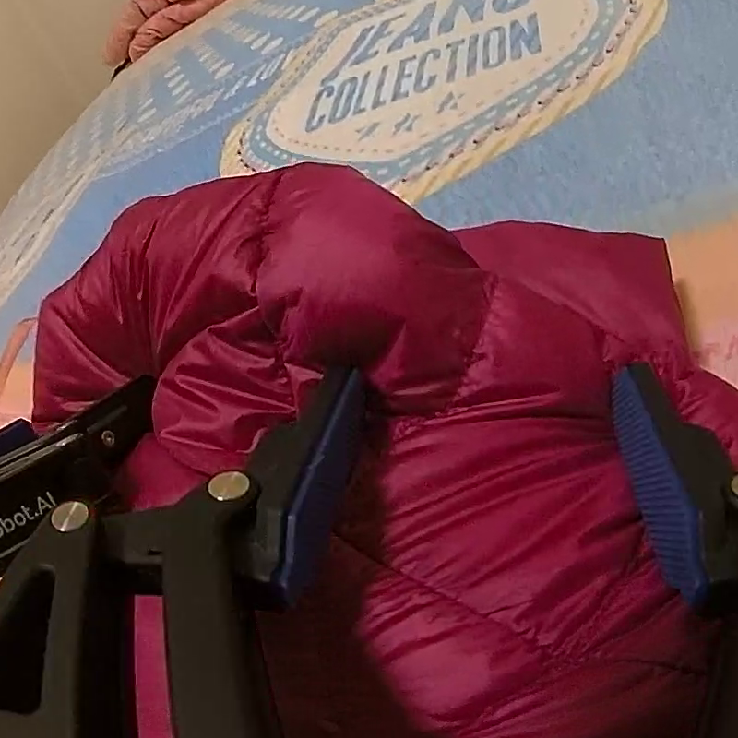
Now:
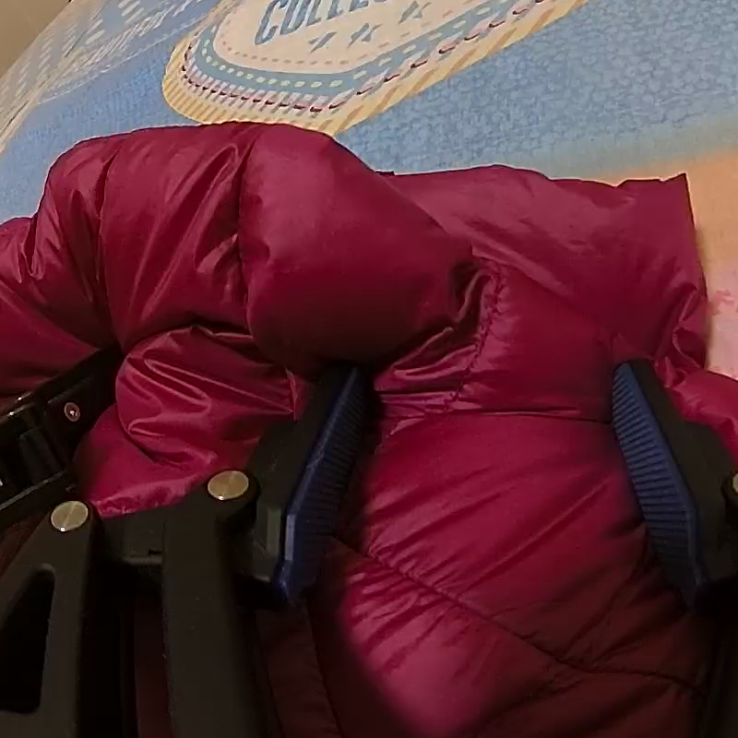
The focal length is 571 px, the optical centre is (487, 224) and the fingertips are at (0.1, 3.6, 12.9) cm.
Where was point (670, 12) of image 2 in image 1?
[675, 96]
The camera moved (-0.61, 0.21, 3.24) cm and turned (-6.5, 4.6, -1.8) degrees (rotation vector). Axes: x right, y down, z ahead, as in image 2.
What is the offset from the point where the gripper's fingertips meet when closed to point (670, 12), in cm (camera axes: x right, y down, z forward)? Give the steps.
In image 1: (675, 96)
Lens distortion: too large to triangulate
Estimated depth ≈ 21.2 cm
Right of the camera ≈ 7.4 cm
Down from the camera ≈ -8.6 cm
From the fingertips = (right, down, depth) - fingertips = (7.4, -8.6, 21.2) - (0.1, 3.6, 12.9) = (7.3, -12.2, 8.3) cm
Is that point where the fingertips would close? no
